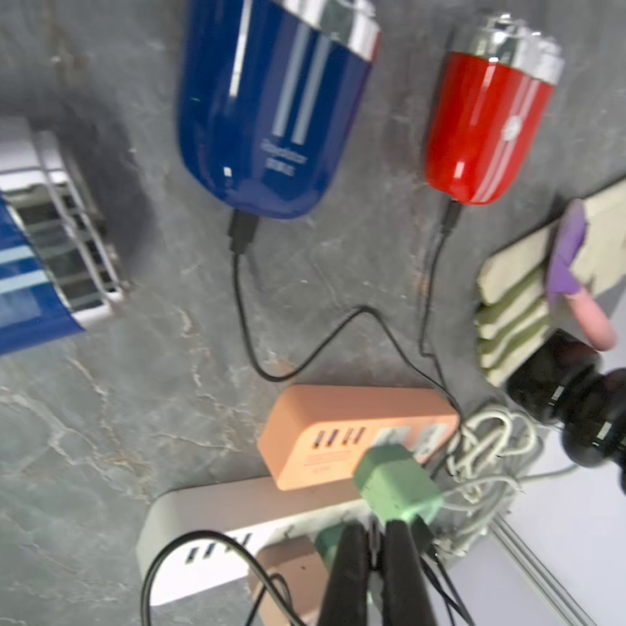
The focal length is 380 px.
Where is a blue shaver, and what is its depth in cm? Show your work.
Location: (277, 65)
Edges: (181, 93), (356, 113)
Size in the image = √((356 - 181)² + (113 - 93)²) = 176 px
Actual size ≈ 5.2 cm
Distance from the camera = focal length × actual size / size in the image = 380 × 5.2 / 176 = 11.2 cm
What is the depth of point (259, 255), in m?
0.165
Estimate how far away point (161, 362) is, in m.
0.165
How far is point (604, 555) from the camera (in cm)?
66.5
